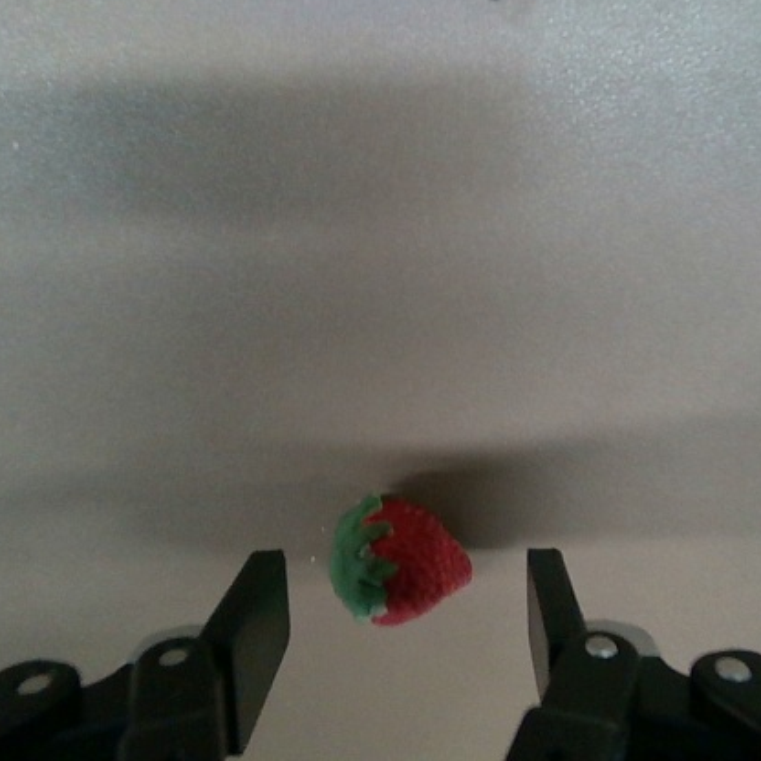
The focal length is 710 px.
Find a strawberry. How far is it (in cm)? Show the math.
Pixel: (397, 560)
Edges: (339, 593), (442, 523)
Size in pixels = sqrt((442 - 339)**2 + (593 - 523)**2) = 125 px
Real size ~ 2.9 cm
Distance from the camera = focal length * real size / size in pixels = 710 * 2.9 / 125 = 16.5 cm
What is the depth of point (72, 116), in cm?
16.0
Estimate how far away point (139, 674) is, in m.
0.11
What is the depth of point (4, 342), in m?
0.18
